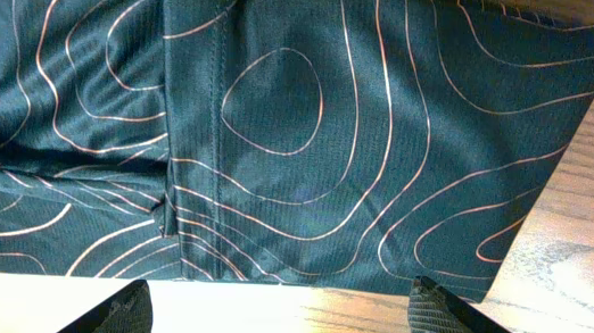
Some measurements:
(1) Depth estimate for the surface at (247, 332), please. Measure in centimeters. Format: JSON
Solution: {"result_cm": 23.9}
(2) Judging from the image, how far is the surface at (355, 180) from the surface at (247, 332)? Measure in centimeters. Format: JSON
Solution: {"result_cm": 13.6}
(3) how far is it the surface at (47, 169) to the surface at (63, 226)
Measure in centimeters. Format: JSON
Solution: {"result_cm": 3.7}
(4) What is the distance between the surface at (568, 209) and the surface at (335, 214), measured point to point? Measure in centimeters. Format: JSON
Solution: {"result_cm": 12.8}
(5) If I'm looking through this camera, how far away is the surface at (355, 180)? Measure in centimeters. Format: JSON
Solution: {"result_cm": 17.3}
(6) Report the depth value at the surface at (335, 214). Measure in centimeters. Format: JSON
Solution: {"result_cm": 18.0}
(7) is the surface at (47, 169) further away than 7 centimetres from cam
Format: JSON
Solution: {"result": true}
